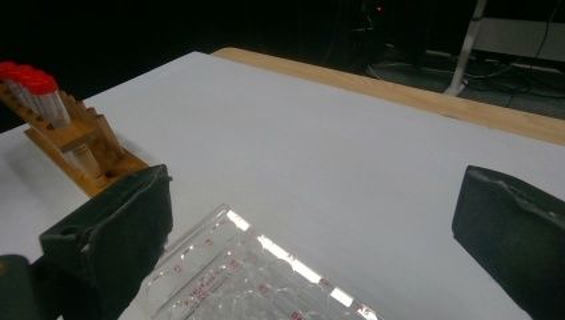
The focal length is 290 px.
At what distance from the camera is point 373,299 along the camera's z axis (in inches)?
8.55

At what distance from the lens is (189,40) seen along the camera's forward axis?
4.485 ft

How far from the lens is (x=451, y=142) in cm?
34.6

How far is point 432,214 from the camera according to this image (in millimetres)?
271

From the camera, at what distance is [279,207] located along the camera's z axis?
0.295 meters

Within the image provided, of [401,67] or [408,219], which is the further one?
[401,67]

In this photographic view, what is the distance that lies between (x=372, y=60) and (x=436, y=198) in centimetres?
190.0

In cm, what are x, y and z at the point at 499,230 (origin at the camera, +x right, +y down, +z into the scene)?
(5.4, 1.7, 7.1)

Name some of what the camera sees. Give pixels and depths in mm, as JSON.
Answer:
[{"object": "rack", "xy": [73, 134], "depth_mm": 275}, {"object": "well plate", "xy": [253, 280], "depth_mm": 165}]

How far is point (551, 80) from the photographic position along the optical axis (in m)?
1.583

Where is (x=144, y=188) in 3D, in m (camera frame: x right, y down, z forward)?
(-0.034, 0.007, 0.072)

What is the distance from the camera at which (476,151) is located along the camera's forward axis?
1.083ft

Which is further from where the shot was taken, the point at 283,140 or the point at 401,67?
the point at 401,67

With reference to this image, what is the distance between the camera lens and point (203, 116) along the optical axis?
0.445 meters

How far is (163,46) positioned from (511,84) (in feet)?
5.983

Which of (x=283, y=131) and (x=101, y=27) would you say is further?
(x=101, y=27)

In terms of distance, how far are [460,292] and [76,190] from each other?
40.2 centimetres

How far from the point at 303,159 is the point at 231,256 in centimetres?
18.8
